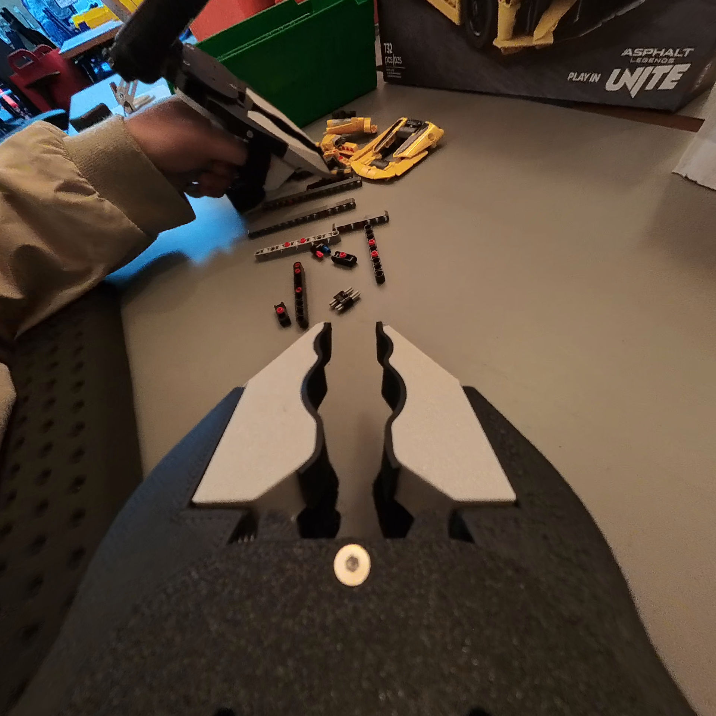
Query: What's the depth of point <619, 505> in this frame?
Result: 13 cm.
Query: Let me know the depth of point <56, 415>.
Result: 22 cm.
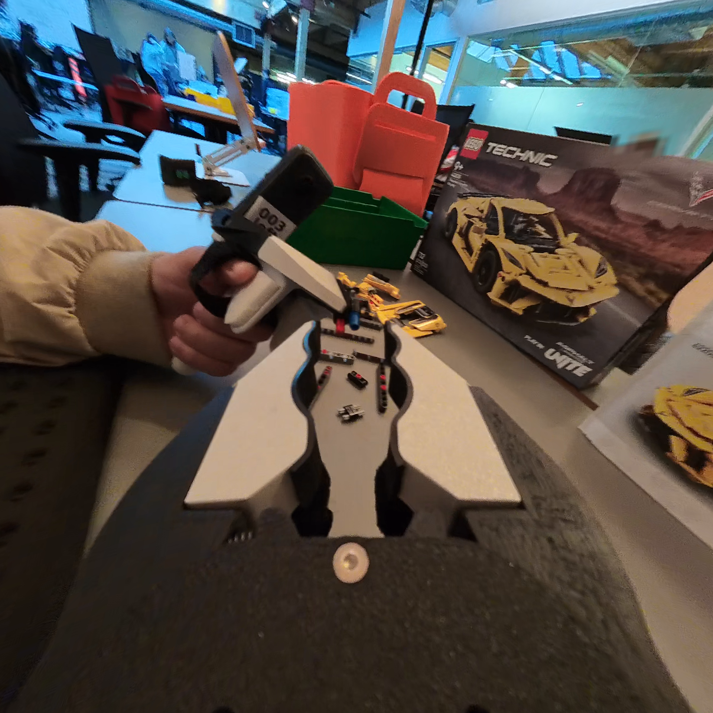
Query: What's the depth of point <575, 350> in this frame?
Result: 41 cm.
Query: Let me know the depth of point <561, 17>.
Result: 343 cm.
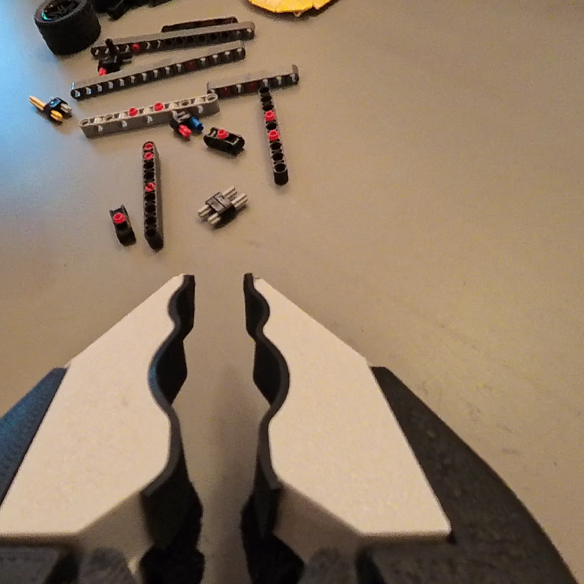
Query: What's the depth of point <118, 217> in this frame?
Result: 22 cm.
Query: Let me know the depth of point <111, 311>.
Result: 20 cm.
